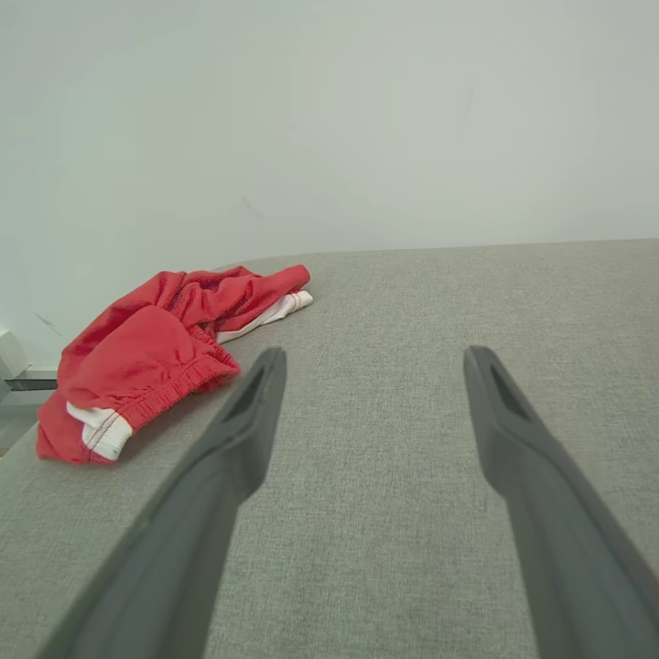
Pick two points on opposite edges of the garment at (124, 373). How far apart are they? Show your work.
Actual size ≈ 19.4 cm
Edges: (37, 436), (261, 276)
Apparent size = √((261 − 37)² + (436 − 276)²) = 275 px
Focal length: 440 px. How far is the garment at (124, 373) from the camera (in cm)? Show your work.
Distance from the camera = focal length × actual size / apparent size = 440 × 19.4 / 275 = 31.0 cm
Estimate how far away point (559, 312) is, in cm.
32.8
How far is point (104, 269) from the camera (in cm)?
73.2
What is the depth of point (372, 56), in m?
0.533
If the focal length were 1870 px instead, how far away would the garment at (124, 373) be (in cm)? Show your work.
Distance from the camera = focal length × actual size / apparent size = 1870 × 19.4 / 275 = 131.9 cm
